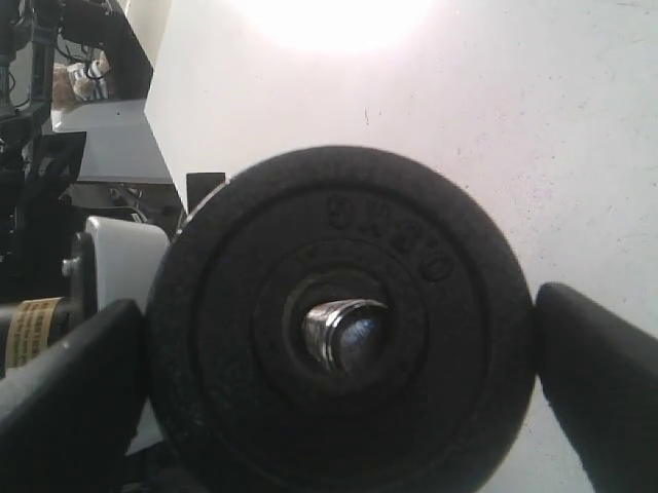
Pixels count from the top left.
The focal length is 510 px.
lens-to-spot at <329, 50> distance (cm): 48.0
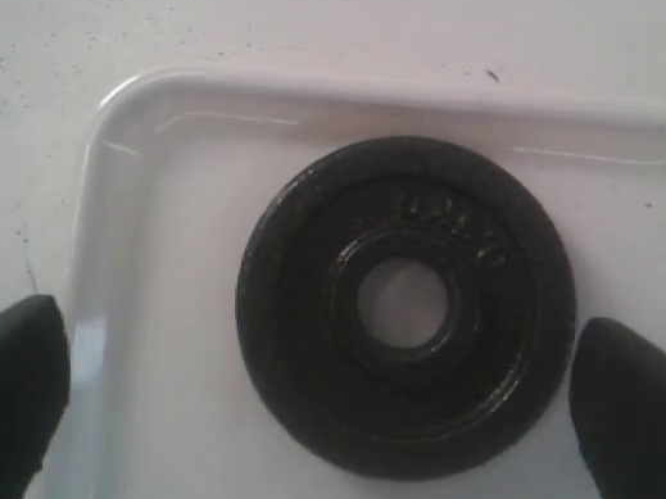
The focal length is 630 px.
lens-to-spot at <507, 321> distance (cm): 16.3
